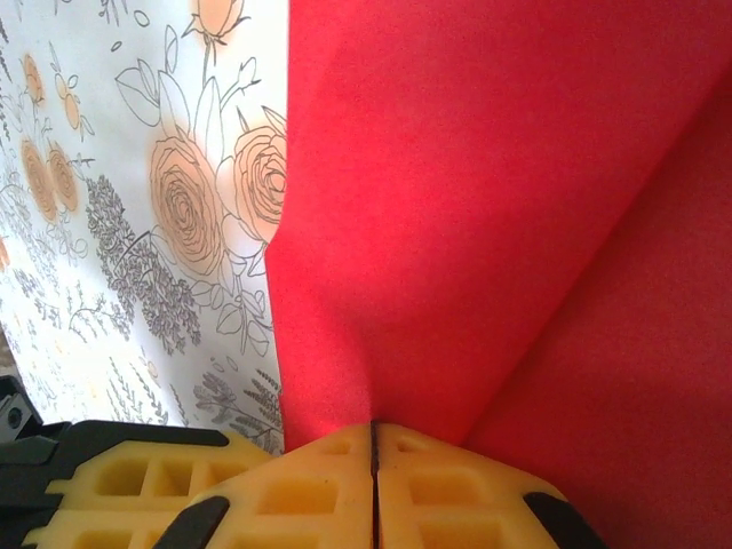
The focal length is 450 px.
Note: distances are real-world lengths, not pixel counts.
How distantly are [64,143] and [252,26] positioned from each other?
0.135 meters

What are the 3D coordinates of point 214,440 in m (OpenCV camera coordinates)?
(-0.042, 0.045, 0.120)

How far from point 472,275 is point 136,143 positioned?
115 millimetres

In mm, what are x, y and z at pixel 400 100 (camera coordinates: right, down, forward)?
(4, -24, 63)

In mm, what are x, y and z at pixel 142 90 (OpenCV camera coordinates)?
(-62, -50, 120)

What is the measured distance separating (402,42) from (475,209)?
0.081 ft

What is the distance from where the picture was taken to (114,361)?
220 millimetres

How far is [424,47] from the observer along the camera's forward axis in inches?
2.29

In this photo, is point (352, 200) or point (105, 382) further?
point (105, 382)

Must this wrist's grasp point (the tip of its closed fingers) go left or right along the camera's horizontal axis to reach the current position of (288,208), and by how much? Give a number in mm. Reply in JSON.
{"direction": "left", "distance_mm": 17}

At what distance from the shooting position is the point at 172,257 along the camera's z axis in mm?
139

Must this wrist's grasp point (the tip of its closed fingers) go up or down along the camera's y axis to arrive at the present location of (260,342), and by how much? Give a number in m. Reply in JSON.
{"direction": "up", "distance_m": 0.018}

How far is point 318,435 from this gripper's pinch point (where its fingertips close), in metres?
0.020

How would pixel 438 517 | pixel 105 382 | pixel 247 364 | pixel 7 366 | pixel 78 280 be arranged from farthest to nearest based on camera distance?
pixel 7 366 > pixel 105 382 > pixel 78 280 > pixel 247 364 > pixel 438 517

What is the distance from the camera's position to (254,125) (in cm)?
9.3

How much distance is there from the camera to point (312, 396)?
0.104 meters

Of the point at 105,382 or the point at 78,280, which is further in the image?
the point at 105,382

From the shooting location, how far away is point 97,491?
0.100m

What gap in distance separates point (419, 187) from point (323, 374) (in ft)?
0.167

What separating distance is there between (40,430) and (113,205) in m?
0.077

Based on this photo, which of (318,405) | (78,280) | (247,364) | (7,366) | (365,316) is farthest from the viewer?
(7,366)

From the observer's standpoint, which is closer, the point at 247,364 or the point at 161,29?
the point at 161,29

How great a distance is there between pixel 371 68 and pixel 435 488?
0.215 feet

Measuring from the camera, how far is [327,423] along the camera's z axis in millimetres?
103

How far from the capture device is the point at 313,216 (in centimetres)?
8.4

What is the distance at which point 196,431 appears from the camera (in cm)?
12.1

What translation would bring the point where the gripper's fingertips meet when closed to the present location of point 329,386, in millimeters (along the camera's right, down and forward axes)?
(-10, -11, 4)
